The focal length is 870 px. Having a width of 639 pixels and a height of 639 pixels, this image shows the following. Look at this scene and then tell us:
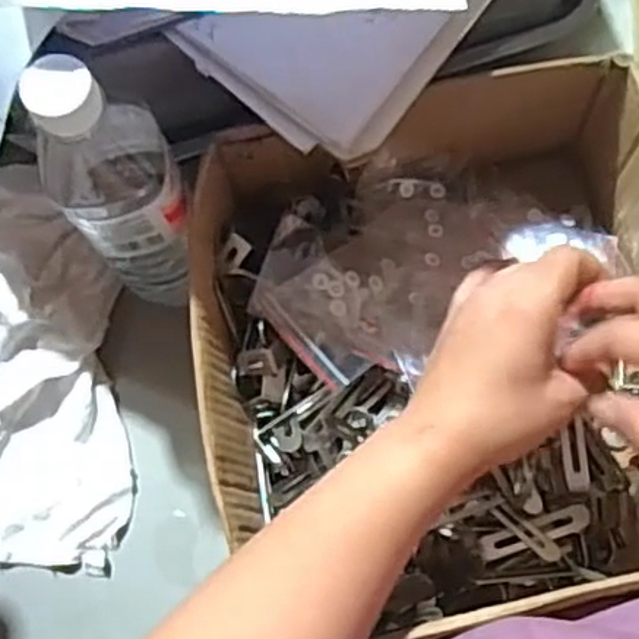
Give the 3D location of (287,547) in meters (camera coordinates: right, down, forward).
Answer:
(-0.014, 0.103, 0.388)

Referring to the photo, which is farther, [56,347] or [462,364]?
[56,347]

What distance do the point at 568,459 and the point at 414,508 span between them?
182 mm

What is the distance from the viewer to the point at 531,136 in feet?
1.82

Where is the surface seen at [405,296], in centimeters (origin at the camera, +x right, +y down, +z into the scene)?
(5.3, -1.4, 53.7)

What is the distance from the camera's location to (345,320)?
52.0 cm

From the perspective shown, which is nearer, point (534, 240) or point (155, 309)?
point (534, 240)

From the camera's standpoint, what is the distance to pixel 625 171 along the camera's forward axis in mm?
523

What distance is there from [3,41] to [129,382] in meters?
0.24

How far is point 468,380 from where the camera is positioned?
402 mm

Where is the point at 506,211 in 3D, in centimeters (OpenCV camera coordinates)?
(12.3, -7.1, 57.2)

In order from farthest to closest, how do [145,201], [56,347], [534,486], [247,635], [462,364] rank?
[56,347] > [534,486] > [145,201] > [462,364] > [247,635]

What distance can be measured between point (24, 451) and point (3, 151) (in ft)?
0.66

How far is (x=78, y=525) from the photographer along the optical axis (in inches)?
22.20

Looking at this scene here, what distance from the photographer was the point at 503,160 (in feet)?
1.88

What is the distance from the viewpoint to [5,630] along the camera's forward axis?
21.92 inches

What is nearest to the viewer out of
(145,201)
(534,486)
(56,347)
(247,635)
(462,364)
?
(247,635)

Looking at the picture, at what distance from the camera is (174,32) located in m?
0.47

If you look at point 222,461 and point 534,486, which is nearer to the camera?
point 222,461

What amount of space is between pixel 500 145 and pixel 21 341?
13.15 inches

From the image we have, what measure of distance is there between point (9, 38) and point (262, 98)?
0.12 metres

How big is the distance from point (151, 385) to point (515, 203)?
0.27m

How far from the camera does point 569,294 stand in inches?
16.29
